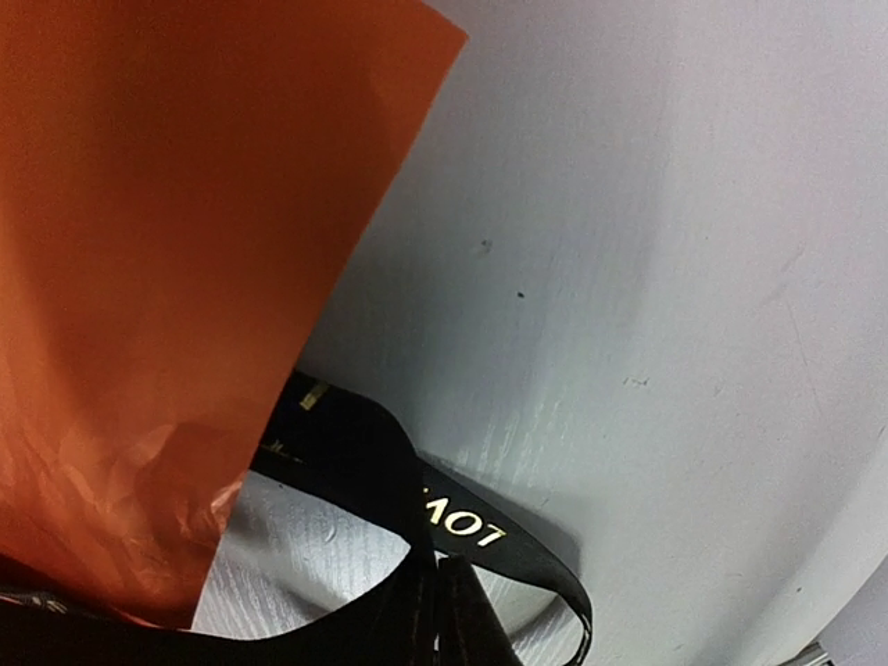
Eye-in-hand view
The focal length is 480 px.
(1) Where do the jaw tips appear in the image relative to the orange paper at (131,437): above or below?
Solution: below
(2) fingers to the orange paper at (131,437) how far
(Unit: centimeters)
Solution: 6.8
